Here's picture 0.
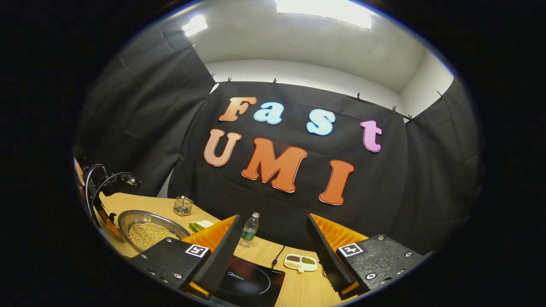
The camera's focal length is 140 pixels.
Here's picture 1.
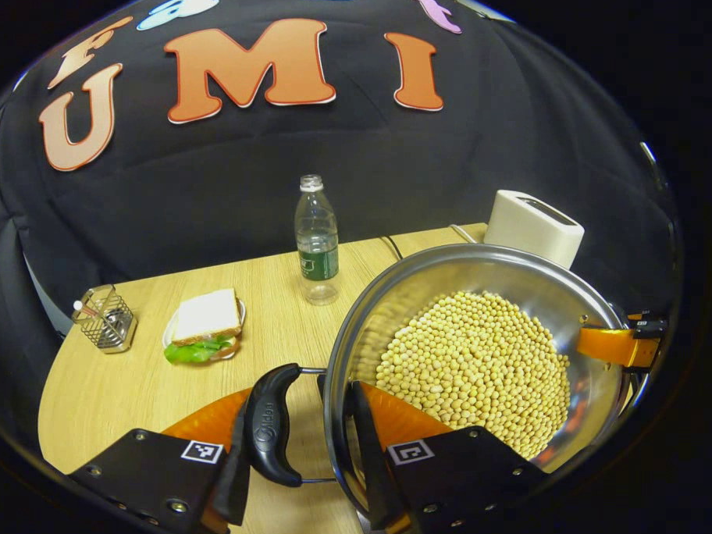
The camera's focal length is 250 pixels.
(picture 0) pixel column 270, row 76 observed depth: 1.782 m
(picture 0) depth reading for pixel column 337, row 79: 1.628 m
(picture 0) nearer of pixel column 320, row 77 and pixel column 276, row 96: pixel column 276, row 96
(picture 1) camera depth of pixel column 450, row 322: 0.203 m
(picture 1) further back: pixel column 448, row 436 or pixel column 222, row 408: pixel column 222, row 408
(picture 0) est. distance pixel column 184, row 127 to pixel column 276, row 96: 0.776 m
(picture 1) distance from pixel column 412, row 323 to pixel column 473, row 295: 0.075 m
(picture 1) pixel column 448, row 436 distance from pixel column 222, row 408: 0.102 m
